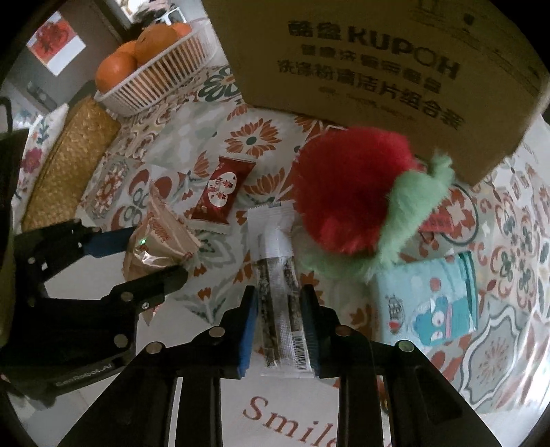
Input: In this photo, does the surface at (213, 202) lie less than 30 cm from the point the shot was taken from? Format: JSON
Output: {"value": true}
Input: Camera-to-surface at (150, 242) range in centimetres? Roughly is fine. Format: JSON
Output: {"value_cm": 11}
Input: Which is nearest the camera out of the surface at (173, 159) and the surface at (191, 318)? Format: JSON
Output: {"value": "surface at (191, 318)"}
